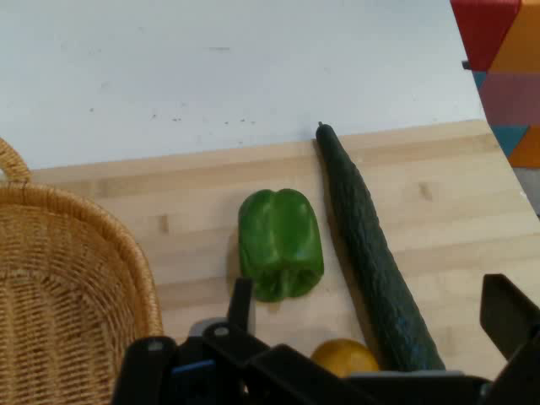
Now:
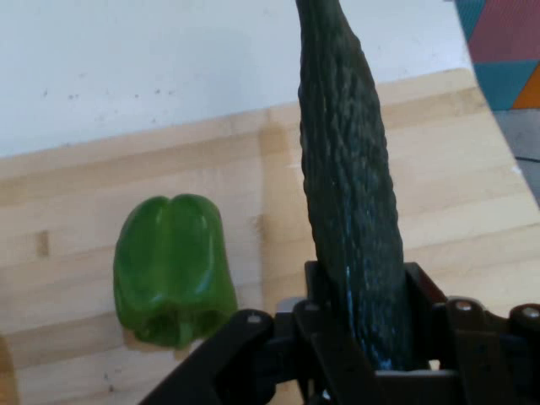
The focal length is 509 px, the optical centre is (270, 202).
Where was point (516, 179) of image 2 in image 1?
[522, 200]
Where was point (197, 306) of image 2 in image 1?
[301, 264]
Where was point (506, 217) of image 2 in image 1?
[515, 227]
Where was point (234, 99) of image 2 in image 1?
[302, 130]
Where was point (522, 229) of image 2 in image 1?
[527, 236]
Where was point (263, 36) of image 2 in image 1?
[324, 85]
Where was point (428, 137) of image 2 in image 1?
[456, 166]
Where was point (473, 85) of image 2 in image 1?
[488, 132]
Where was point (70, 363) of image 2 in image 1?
[189, 311]
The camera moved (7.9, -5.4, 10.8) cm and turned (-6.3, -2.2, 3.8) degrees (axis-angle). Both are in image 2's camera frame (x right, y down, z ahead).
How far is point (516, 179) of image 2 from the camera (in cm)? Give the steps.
Match in image 1: (522, 200)
Lens distortion: small
Corrected for the turn = (522, 200) rotated by (6.3, 2.2, -3.8) degrees = (546, 125)
Shift in y = 125 - 179 = -54 px
Pixels from centre = 125 - 202 = -77 px
Depth = (focal length * move down - pixels from centre * move ahead) / shift = (509 * (-5.4) - (-77) * 10.8) / (-54) = (-2748.6 - (-831.6)) / (-54) = -1917 / (-54) = 35.5 cm
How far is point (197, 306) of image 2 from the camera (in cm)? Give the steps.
Match in image 1: (301, 264)
Lens distortion: small
Corrected for the turn = (301, 264) rotated by (6.3, 2.2, -3.8) degrees = (323, 205)
Shift in x = 323 - 197 = 126 px
Pixels from centre = 323 - 270 = 53 px
Depth = (focal length * move right - pixels from centre * move ahead) / shift = (509 * 7.9 - 53 * 10.8) / 126 = (4021.1 - 572.4) / 126 = 3448.7 / 126 = 27.4 cm
